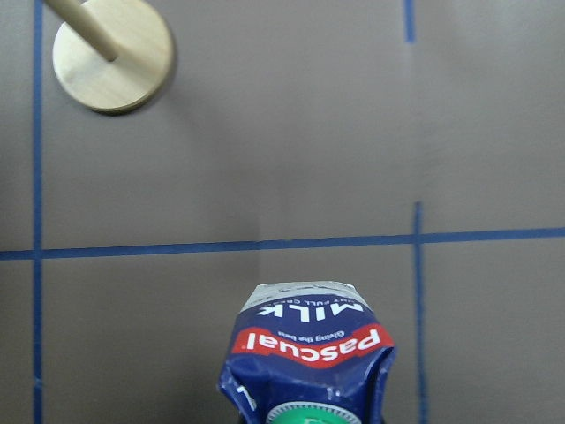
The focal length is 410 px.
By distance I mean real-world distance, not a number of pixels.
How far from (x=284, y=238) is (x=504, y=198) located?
0.766 ft

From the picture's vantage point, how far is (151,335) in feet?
1.42

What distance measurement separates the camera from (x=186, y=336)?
0.43 metres

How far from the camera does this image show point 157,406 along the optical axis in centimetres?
42.7

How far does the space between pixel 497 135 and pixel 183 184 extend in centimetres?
33.6

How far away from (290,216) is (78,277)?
0.24 metres

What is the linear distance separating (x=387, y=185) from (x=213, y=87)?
214mm

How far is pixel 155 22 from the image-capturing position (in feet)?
1.44

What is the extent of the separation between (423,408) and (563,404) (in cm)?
14.4

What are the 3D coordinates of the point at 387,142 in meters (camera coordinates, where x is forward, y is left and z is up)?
(0.435, -0.111, 0.076)

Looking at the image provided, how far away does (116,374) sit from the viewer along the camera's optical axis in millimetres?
430

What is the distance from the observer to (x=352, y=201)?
0.43 m

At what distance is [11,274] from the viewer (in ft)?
1.44

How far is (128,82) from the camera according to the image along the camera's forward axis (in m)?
0.44

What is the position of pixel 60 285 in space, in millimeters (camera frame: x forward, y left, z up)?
(437, 237, -76)

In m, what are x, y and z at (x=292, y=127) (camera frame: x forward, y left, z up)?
(0.438, -0.010, 0.093)

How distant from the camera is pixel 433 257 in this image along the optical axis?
428mm

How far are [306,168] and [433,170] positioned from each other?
0.13 m
